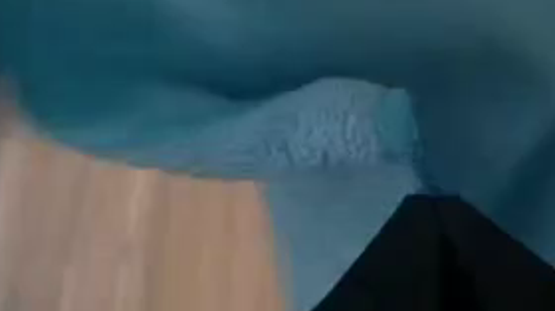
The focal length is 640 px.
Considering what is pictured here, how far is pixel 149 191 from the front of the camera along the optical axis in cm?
24.6

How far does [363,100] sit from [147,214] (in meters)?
0.13

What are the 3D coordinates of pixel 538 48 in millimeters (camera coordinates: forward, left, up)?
(156, -67, 27)

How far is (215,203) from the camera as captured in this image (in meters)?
0.22

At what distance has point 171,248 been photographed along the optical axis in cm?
23.1

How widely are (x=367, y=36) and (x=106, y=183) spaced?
140mm

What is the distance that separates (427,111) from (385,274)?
9.7 cm

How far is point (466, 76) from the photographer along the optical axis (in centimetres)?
16.1

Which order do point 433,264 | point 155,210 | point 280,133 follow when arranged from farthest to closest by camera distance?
point 155,210 → point 280,133 → point 433,264

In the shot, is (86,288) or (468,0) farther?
(86,288)

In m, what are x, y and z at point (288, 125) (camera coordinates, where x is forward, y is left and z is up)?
(0.147, -0.003, 0.007)

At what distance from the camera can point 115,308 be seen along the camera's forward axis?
0.24 meters

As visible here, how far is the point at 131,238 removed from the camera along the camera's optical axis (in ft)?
0.81

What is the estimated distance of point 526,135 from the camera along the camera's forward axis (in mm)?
156

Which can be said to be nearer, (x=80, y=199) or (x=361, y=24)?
(x=361, y=24)

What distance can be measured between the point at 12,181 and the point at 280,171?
0.20 m

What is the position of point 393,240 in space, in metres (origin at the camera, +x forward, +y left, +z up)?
(0.084, -0.015, -0.011)

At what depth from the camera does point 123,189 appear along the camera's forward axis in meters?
0.26

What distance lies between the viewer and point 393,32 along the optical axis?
0.541 ft

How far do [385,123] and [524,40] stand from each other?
50 mm

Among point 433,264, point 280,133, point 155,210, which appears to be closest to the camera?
point 433,264

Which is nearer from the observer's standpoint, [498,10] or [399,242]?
[399,242]

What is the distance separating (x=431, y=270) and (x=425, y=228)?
1.4cm
